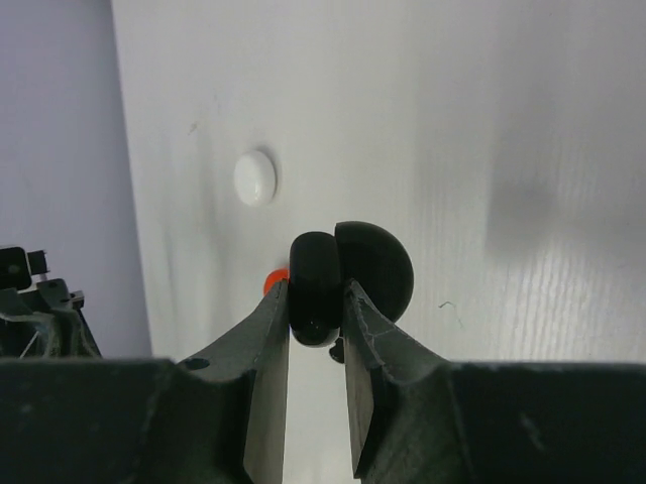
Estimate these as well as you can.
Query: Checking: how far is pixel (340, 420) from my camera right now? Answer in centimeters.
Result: 31.8cm
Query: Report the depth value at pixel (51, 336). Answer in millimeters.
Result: 262mm
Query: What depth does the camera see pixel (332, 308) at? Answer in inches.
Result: 5.3in
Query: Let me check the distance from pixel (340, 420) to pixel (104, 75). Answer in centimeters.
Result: 66.1cm
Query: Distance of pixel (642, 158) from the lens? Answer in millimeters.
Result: 148mm
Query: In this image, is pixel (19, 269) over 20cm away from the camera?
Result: yes
